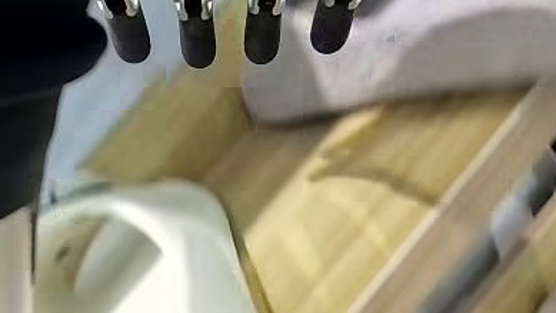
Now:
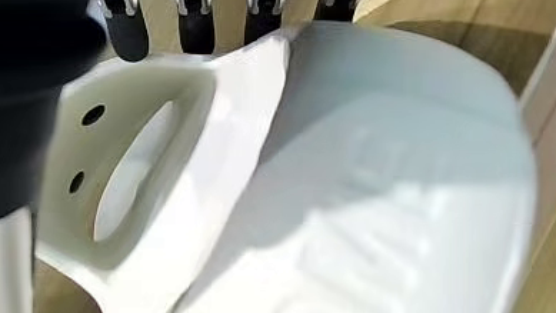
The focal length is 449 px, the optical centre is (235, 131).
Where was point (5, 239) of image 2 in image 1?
on the gripper
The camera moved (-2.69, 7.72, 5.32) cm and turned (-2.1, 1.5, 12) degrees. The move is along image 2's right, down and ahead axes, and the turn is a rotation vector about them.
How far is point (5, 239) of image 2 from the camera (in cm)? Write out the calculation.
Same point in image 1: it moves with the camera, so can't triangulate
Depth ≈ 6.7 cm
